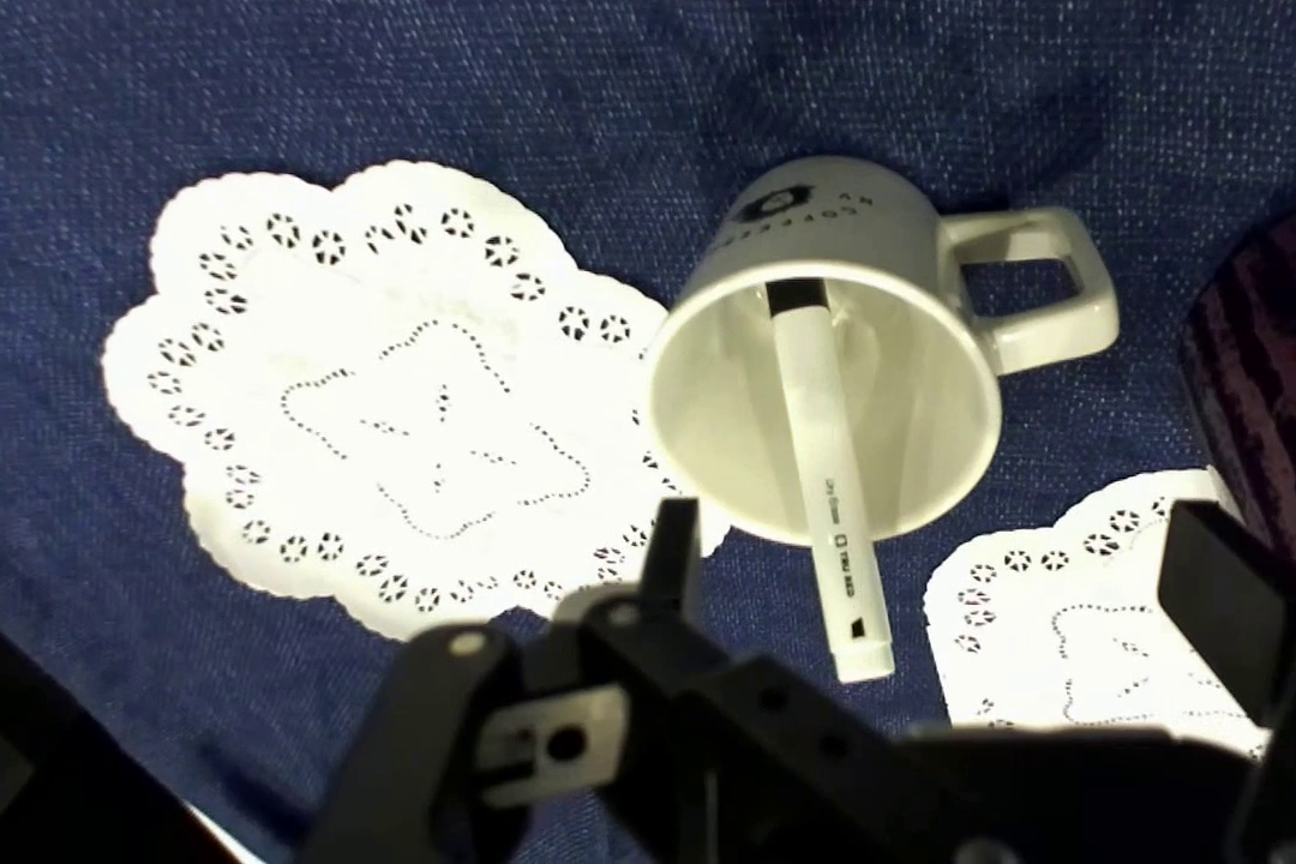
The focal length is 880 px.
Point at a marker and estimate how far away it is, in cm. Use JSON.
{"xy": [829, 468], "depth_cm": 24.8}
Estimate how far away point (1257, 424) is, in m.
0.25
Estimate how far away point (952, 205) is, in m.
0.28
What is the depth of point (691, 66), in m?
0.26
